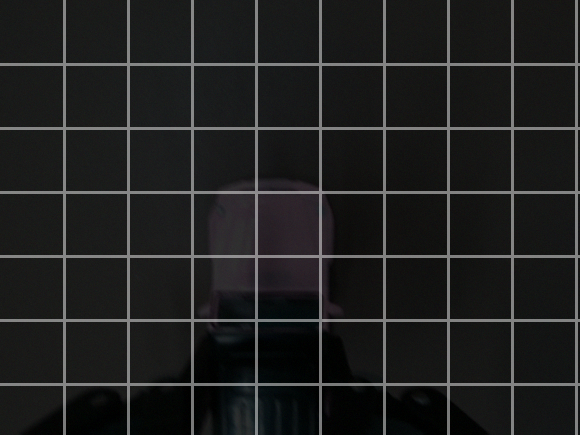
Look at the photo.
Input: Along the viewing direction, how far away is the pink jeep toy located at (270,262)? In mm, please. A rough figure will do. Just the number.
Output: 132
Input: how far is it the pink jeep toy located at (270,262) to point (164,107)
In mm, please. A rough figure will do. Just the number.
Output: 85
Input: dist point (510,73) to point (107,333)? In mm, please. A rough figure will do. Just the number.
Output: 223
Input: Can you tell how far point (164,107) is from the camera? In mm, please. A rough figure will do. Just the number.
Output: 154
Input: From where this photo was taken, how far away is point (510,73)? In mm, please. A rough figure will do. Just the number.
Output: 153
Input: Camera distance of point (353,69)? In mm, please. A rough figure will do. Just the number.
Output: 152
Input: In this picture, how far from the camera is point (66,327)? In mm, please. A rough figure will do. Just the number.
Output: 171
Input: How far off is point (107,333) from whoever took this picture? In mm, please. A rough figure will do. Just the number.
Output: 171
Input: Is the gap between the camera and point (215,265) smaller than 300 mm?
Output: yes
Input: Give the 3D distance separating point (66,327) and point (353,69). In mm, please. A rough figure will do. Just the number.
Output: 182
